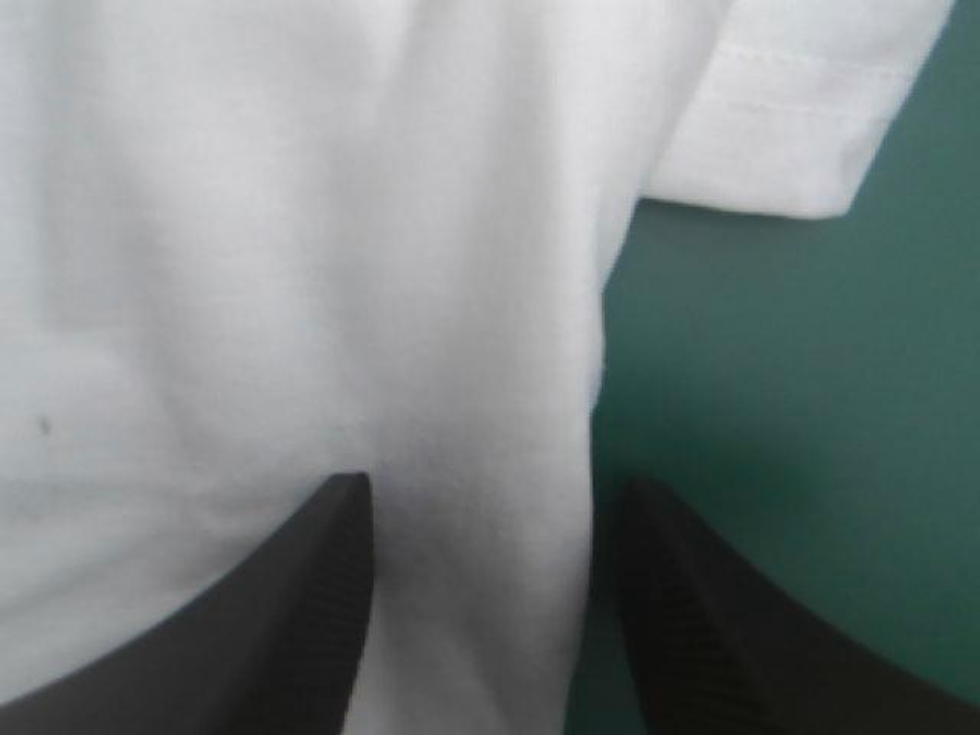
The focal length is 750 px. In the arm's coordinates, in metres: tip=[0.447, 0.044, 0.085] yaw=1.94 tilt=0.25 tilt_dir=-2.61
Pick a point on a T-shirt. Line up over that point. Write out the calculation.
T-shirt: at (308, 276)
Spot straight below the gripper: (496, 530)
Gap right in the picture: about -0.030 m
Gap up in the picture: about 0.041 m
Picture right, in the arm's axes = (cos(yaw), sin(yaw)) = (cos(1.94), sin(1.94)) = (-0.361, 0.933)
Picture up, in the arm's axes = (-sin(yaw), cos(yaw)) = (-0.933, -0.361)
Move = gap right * picture right + gap up * picture up = -0.030 * (-0.361, 0.933) + 0.041 * (-0.933, -0.361) = (-0.027, -0.043) m
New position = tip + move = (0.447, 0.044) + (-0.027, -0.043) = (0.420, 0.001) m
Length of the move = sqrt((-0.027)^2 + (-0.043)^2) = 0.051 m
Lined up before the move (within 0.02 m)? 0.051 >= 0.02, so no
